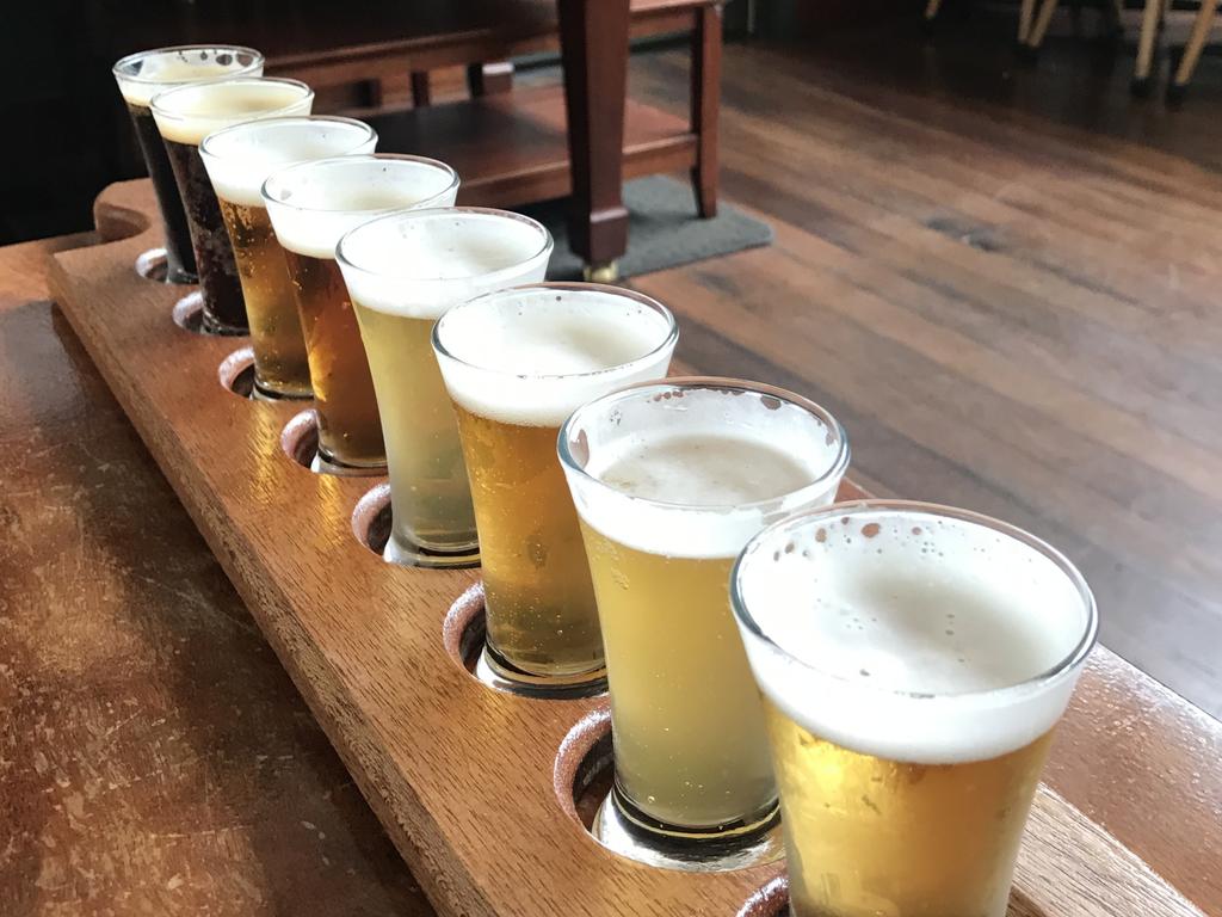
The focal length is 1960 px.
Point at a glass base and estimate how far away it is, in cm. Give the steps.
Location: (685, 842)
Endpoints: (591, 829), (783, 851)
Size in pixels = √((783 − 591)² + (851 − 829)²) = 193 px
Real size ≈ 4.3 cm
Distance = focal length × real size ÷ size in pixels = 1960 × 4.3 ÷ 193 = 43.7 cm
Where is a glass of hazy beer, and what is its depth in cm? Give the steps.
Location: (676, 598)
Endpoints: (679, 866), (695, 377)
Size in pixels = √((695 − 679)² + (866 − 377)²) = 489 px
Real size ≈ 10.6 cm
Distance = focal length × real size ÷ size in pixels = 1960 × 10.6 ÷ 489 = 42.5 cm
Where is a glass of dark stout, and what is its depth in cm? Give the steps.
Location: (196, 185)
Endpoints: (205, 332), (224, 80)
Size in pixels = √((224 − 205)² + (332 − 80)²) = 253 px
Real size ≈ 8.6 cm
Distance = focal length × real size ÷ size in pixels = 1960 × 8.6 ÷ 253 = 66.6 cm
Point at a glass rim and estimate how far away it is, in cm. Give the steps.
Location: (931, 512)
Endpoints: (736, 564), (1097, 622)
Size in pixels = √((1097 − 736)² + (622 − 564)²) = 366 px
Real size ≈ 7.0 cm
Distance = focal length × real size ÷ size in pixels = 1960 × 7.0 ÷ 366 = 37.5 cm
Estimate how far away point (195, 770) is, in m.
0.49
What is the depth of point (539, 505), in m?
0.47
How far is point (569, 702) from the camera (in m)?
0.48
